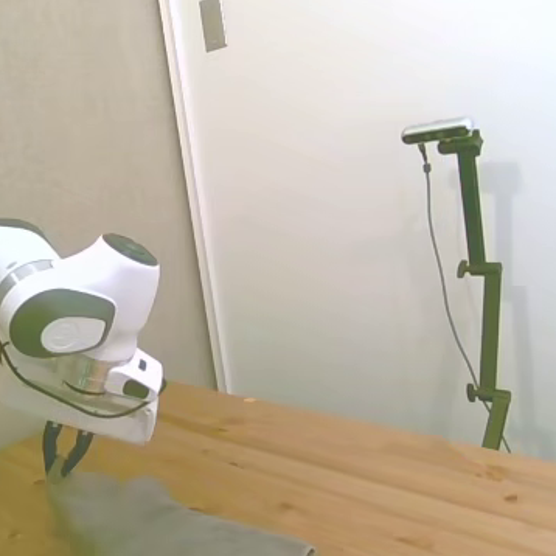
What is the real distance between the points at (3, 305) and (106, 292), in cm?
10.2
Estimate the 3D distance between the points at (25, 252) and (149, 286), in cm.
13.5
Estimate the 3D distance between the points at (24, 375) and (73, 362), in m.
0.075
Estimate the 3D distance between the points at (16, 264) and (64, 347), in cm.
9.8
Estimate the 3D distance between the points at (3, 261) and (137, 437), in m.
0.280
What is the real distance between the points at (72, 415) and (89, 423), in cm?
2.3
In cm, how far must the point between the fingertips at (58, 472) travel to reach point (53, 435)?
7.1
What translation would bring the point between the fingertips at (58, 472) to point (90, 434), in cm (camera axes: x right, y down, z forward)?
5.4, -6.0, -3.9
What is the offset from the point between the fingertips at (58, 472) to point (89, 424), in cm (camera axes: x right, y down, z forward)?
5.6, -7.5, -5.5
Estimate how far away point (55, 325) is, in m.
0.607
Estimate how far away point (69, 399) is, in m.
0.747
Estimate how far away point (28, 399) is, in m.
0.745
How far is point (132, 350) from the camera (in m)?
0.721
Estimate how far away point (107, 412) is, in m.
0.758
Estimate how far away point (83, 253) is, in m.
0.647
